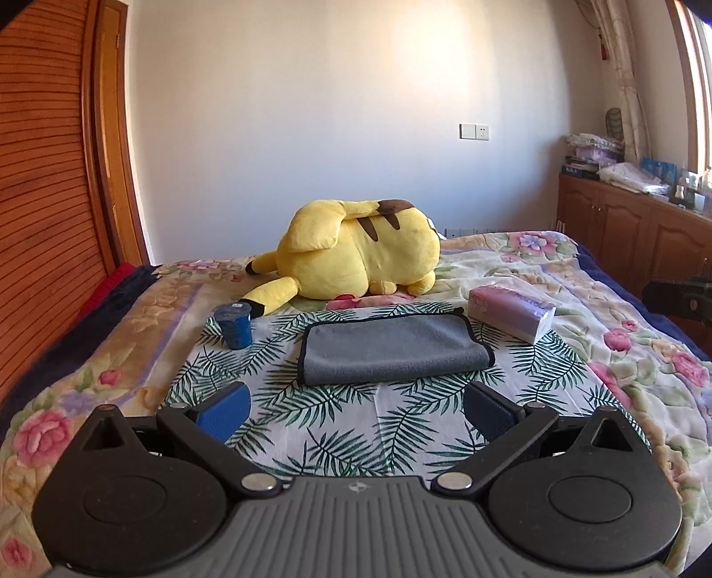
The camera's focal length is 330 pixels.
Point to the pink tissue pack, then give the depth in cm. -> (x=512, y=314), 53.9 centimeters
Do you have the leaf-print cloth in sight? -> yes
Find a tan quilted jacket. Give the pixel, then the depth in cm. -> not in frame
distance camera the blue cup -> 53.1 centimeters
